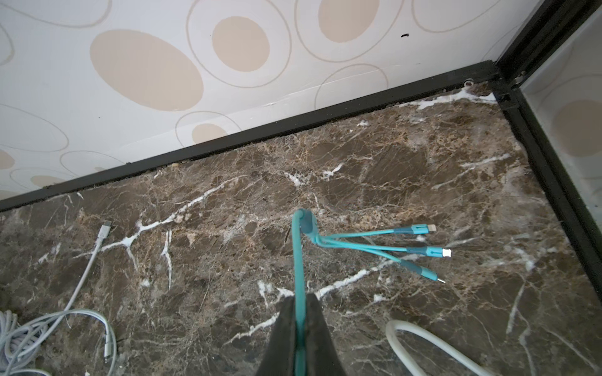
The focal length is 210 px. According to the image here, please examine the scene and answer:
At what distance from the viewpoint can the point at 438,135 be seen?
242 millimetres

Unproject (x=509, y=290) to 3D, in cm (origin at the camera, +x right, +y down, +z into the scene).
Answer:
(18.8, 8.8, 18.9)

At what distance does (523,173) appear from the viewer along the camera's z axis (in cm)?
21.2

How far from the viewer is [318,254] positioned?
0.774ft

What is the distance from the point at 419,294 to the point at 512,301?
7.6 centimetres

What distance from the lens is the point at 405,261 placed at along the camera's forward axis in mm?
214

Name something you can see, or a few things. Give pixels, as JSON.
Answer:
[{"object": "limp cable", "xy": [298, 254]}]

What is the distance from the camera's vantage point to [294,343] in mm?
66

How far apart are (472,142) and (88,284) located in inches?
20.53

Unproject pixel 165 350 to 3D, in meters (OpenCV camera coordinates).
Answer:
(-0.158, 0.180, 0.246)

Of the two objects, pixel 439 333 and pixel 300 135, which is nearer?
pixel 439 333

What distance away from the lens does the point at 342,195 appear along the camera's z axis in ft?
0.815

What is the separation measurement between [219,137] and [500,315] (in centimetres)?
38.6

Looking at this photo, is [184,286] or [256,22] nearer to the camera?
[256,22]

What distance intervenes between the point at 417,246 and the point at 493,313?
3.03 inches

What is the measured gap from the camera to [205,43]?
21.3cm

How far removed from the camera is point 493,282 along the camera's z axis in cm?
19.4

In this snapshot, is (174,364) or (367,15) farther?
(174,364)
